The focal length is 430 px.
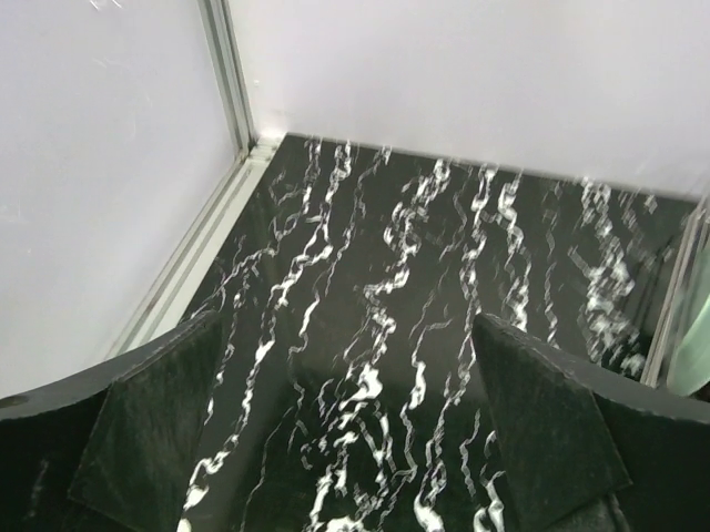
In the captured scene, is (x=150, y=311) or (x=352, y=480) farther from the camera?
(x=150, y=311)

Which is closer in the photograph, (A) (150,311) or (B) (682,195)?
(A) (150,311)

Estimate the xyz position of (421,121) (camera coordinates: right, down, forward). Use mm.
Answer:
(100, -231, 670)

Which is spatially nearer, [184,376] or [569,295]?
[184,376]

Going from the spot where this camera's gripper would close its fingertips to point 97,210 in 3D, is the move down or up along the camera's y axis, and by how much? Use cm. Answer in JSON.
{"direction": "up", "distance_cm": 8.5}

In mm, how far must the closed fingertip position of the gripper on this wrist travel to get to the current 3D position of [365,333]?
362

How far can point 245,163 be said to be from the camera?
2.375 feet

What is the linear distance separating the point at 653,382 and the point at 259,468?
16.94 inches

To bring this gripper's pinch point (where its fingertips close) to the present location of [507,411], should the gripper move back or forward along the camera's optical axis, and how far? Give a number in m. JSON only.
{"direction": "back", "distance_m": 0.030}

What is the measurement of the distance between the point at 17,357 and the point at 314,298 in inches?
11.93

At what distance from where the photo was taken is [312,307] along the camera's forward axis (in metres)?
0.527

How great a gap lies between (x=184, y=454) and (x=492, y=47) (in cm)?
60.2

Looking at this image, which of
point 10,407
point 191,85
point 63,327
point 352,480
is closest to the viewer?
point 10,407

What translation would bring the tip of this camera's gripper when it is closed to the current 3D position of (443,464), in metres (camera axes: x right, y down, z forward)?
(0.086, 0.170, 0.269)

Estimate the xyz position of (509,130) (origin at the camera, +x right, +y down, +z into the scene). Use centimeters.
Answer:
(23.0, -21.0, 64.5)

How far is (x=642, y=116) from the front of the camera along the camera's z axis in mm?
582

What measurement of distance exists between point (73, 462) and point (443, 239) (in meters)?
0.559

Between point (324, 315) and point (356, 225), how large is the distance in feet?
0.507

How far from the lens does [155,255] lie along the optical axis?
1.919 ft

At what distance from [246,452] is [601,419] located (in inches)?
16.12

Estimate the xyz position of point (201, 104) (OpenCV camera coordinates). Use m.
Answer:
(-0.224, -0.239, 0.620)

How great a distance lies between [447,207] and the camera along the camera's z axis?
63.8 cm

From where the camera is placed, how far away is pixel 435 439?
43.3cm

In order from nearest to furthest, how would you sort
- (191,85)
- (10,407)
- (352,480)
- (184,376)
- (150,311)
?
(10,407) < (184,376) < (352,480) < (150,311) < (191,85)

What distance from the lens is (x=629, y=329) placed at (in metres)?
0.513

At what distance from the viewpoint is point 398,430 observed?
0.438m

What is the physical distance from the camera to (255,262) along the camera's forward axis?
0.571m
